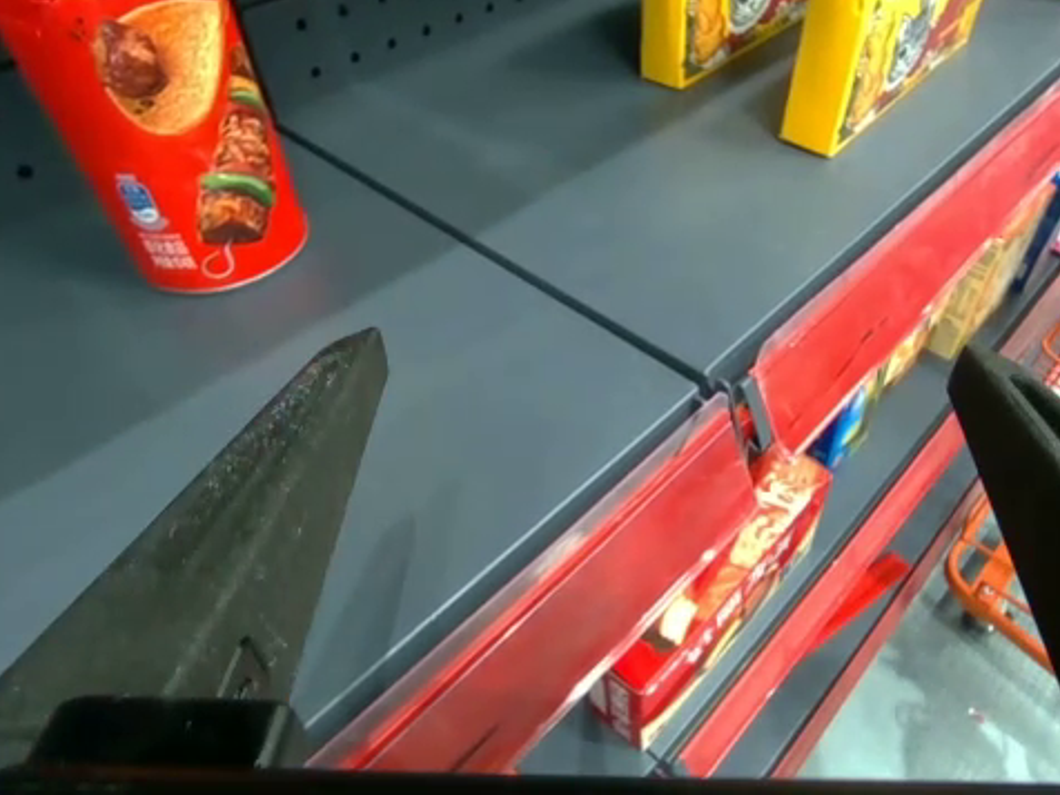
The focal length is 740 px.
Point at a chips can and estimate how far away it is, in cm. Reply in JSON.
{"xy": [132, 59], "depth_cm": 23.1}
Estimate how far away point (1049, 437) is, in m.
0.10
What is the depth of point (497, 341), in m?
0.27
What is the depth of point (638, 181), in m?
0.33
